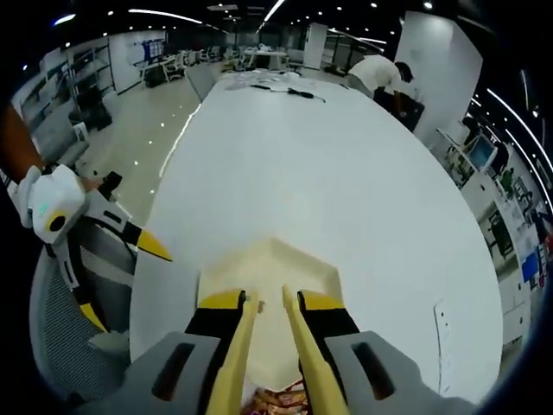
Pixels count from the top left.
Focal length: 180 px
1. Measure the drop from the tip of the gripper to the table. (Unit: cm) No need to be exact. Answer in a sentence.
I'd estimate 14 cm.
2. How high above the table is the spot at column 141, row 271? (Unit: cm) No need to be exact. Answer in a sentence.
It's 0 cm up.
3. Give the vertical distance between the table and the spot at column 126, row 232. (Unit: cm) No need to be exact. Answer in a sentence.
It's 12 cm up.
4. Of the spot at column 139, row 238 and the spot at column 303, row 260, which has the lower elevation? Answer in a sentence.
It's the spot at column 303, row 260.
